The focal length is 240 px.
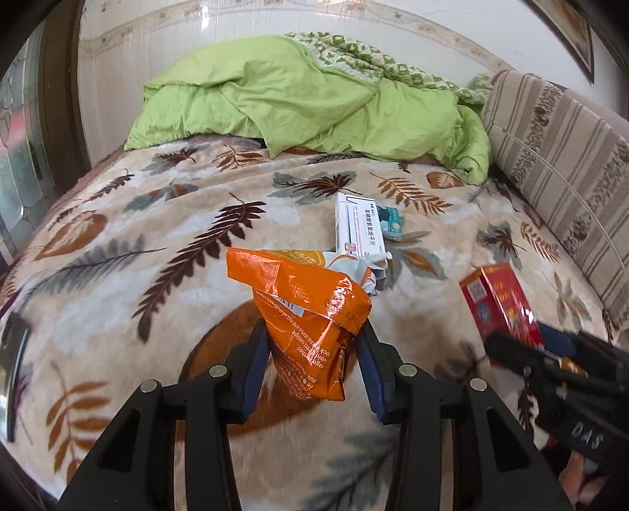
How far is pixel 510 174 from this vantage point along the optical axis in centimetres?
53.0

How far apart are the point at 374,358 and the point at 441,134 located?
27.22 inches

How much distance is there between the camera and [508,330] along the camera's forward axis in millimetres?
108

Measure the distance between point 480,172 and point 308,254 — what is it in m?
0.648

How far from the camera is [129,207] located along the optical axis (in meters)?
0.293

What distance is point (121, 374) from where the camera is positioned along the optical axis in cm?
12.9

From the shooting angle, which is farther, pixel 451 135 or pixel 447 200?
pixel 451 135

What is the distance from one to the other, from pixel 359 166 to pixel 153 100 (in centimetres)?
62.8

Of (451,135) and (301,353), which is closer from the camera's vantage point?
(301,353)

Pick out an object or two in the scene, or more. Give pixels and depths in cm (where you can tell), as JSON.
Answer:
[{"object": "striped cushion", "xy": [558, 157]}, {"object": "red pack", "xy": [495, 303], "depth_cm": 11.8}, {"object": "green duvet", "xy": [315, 98], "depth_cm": 47.4}, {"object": "teal pack", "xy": [389, 222], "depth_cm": 30.2}, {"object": "crumpled orange snack wrapper", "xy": [311, 311], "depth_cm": 9.2}, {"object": "leaf-patterned blanket", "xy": [138, 244], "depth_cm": 23.9}]

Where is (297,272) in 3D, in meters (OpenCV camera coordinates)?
(-0.006, 0.004, 0.097)

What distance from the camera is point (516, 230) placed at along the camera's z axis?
1.273ft

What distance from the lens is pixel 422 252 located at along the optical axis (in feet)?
0.959

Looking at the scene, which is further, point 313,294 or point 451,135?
point 451,135

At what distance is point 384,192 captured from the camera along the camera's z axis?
1.345 ft

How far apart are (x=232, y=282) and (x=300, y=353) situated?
0.145 metres

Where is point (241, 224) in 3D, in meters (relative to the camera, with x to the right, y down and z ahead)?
(-0.088, -0.046, 0.286)

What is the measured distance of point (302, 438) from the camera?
125mm
